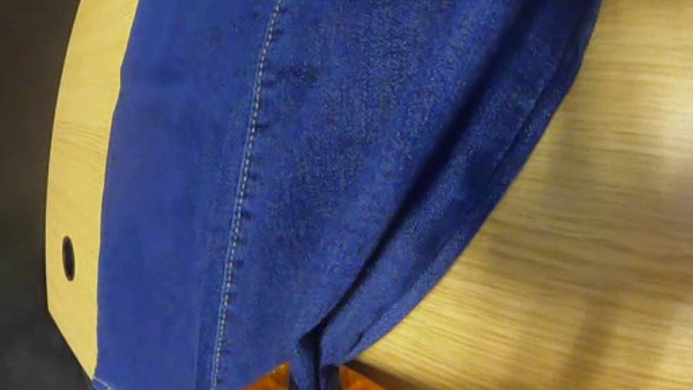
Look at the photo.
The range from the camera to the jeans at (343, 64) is 16.0 cm.
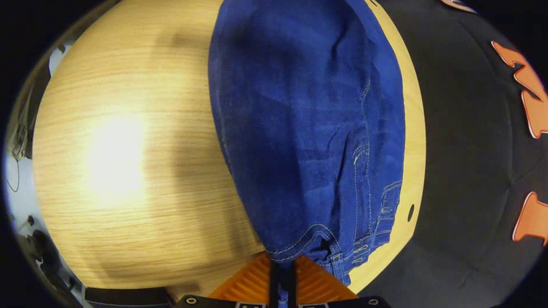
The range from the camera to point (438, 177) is 42.6 cm.
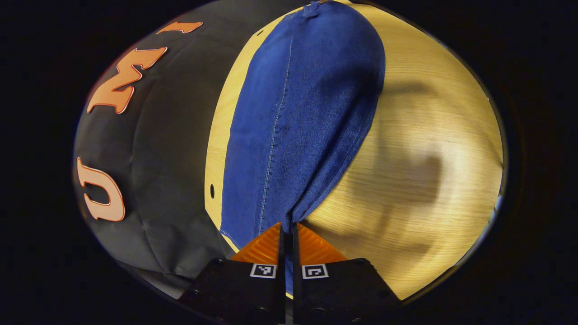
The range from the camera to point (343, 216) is 12.9 cm.
